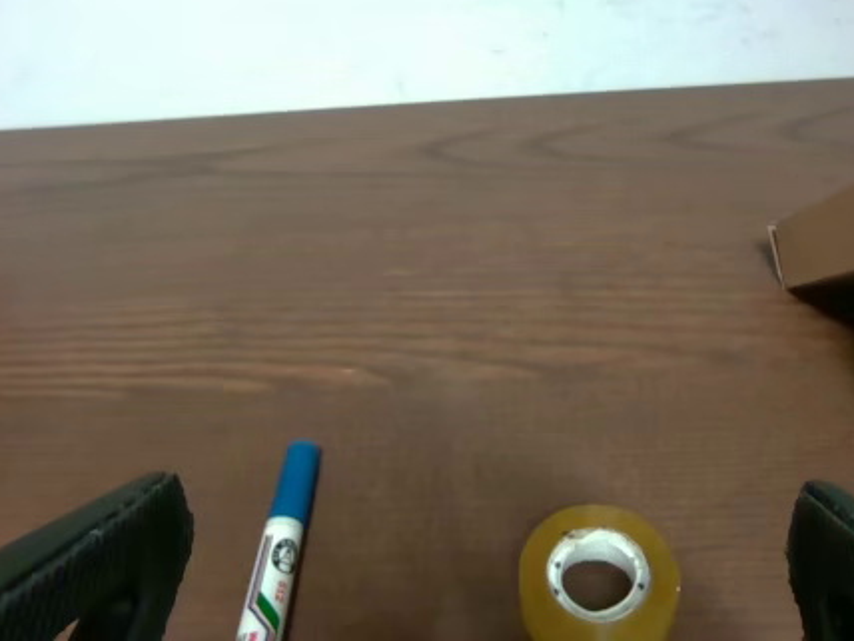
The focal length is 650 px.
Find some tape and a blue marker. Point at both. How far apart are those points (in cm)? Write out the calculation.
Tape: at (587, 532), depth ≈ 23.9 cm
Blue marker: at (264, 590), depth ≈ 23.2 cm
Gap in the image plane ≈ 11.9 cm
Depth gap = 23.9 - 23.2 = 0.7 cm
Distance = √(gap in the image plane² + depth gap²) = √(11.9² + 0.7²) = 11.9 cm
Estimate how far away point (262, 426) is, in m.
0.313
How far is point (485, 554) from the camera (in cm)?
25.5
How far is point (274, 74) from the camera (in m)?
0.583
